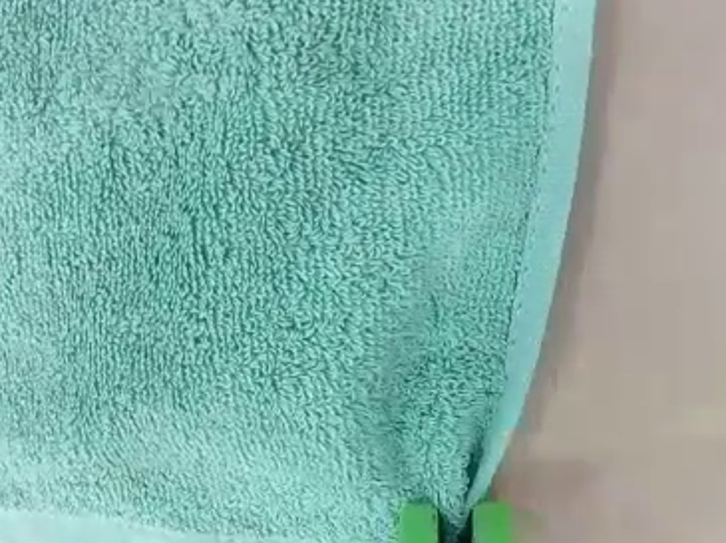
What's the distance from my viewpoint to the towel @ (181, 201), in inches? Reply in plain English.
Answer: Around 5.8 inches.
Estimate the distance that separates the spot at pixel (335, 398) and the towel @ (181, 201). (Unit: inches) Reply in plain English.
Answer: Approximately 2.1 inches.
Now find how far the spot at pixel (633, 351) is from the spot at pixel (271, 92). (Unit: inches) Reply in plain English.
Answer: They're about 3.5 inches apart.
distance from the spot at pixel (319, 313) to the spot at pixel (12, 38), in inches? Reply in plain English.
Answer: ~3.7 inches
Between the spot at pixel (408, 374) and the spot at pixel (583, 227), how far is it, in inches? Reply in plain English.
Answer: Straight line: 1.8 inches.
